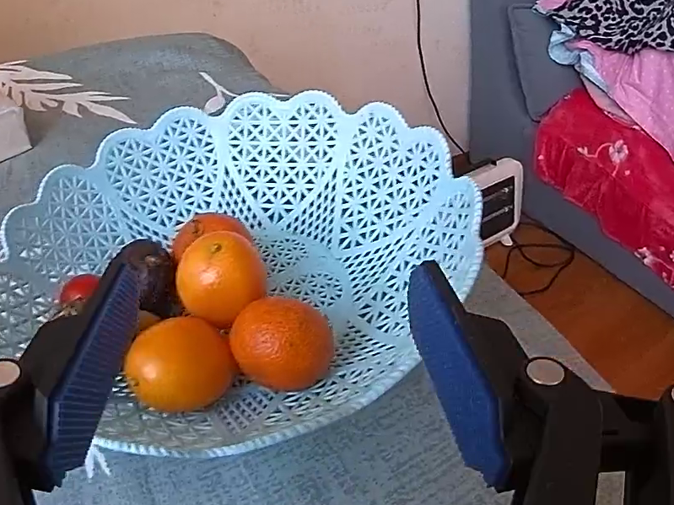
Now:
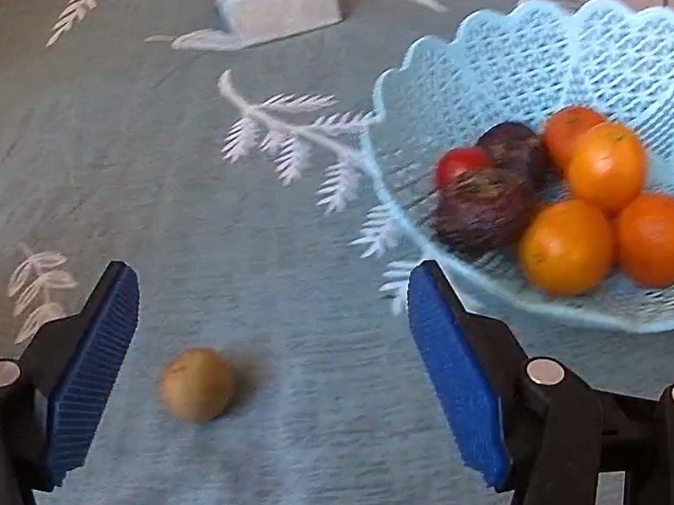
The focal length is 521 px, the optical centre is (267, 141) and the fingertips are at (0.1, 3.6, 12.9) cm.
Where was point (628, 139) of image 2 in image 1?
[229, 247]
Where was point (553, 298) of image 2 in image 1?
[171, 417]
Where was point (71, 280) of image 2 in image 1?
out of view
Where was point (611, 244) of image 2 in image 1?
[226, 357]
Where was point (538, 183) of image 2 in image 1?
[161, 300]
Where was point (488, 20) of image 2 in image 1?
[129, 137]
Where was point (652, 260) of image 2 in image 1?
[264, 369]
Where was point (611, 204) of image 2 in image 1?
[218, 317]
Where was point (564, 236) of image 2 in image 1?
[162, 357]
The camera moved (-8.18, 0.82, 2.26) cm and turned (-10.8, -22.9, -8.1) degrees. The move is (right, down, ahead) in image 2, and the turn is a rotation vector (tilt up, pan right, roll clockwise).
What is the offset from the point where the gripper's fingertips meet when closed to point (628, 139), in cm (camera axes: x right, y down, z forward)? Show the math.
In image 1: (229, 247)
Lens distortion: too large to triangulate
Depth by eye ≈ 17.1 cm
Right of the camera ≈ 14.3 cm
Down from the camera ≈ -0.1 cm
Offset = (right, down, depth) - fingertips = (14.3, -0.1, 17.1) - (0.1, 3.6, 12.9) = (14.2, -3.7, 4.2) cm
Would the fingertips close on that exact spot? no
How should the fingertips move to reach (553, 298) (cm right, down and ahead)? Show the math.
In image 1: (171, 417)
Lens distortion: too large to triangulate
Depth by eye ≈ 16.7 cm
Right of the camera ≈ 10.7 cm
Down from the camera ≈ 5.9 cm
Offset = (right, down, depth) - fingertips = (10.7, 5.9, 16.7) - (0.1, 3.6, 12.9) = (10.6, 2.3, 3.8) cm
Would the fingertips close on that exact spot? no
